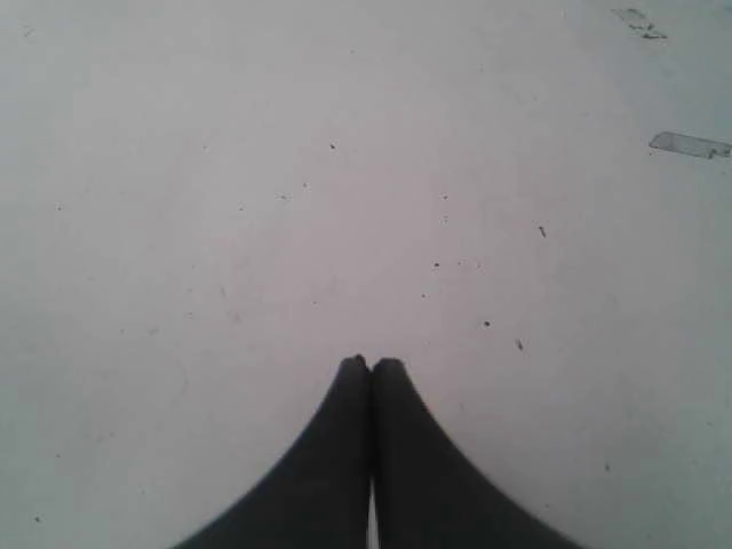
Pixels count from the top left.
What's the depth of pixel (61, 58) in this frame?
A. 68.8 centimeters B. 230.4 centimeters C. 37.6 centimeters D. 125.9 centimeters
C. 37.6 centimeters
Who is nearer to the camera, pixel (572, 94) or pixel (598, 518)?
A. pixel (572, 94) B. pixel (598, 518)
B. pixel (598, 518)
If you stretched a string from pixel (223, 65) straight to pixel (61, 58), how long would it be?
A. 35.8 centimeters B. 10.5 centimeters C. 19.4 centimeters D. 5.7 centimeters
B. 10.5 centimeters
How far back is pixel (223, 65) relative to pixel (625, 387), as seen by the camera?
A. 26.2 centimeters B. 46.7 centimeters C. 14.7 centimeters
C. 14.7 centimeters
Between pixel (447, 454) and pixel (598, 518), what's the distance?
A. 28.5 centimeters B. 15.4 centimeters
B. 15.4 centimeters
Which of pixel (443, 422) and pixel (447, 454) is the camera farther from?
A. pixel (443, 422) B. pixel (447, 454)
A. pixel (443, 422)
